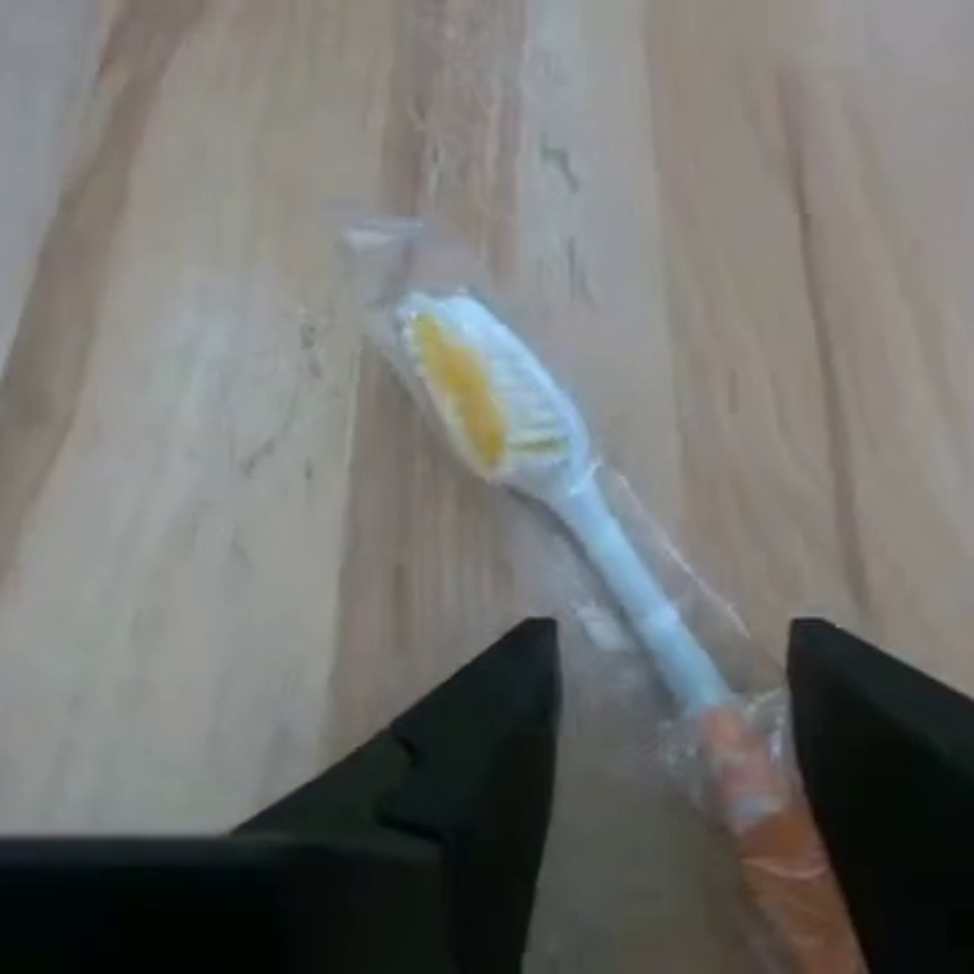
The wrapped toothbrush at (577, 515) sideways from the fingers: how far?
Left by 1.1 cm.

